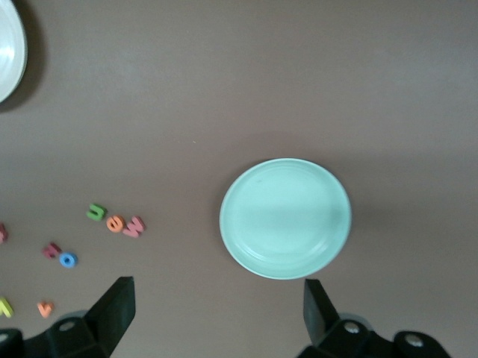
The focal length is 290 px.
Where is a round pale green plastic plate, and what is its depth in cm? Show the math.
Location: (286, 215)
Edges: (219, 218), (350, 218)
Size in the image = 350 − 219 = 131 px
Physical size ≈ 19.9 cm
Distance = focal length × physical size / size in the image = 290 × 19.9 / 131 = 44.1 cm
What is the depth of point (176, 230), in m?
0.476
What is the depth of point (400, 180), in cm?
44.6
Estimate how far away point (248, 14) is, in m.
0.397
